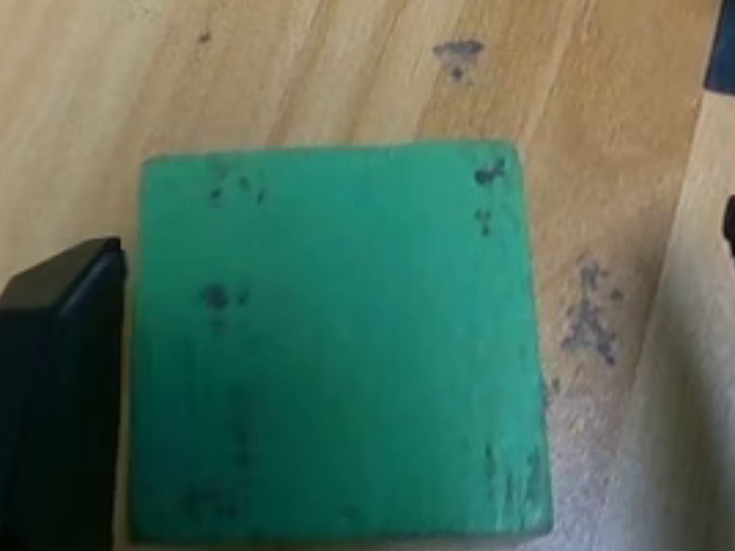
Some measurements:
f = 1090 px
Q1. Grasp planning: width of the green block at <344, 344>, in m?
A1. 0.043

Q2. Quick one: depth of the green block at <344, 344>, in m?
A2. 0.113

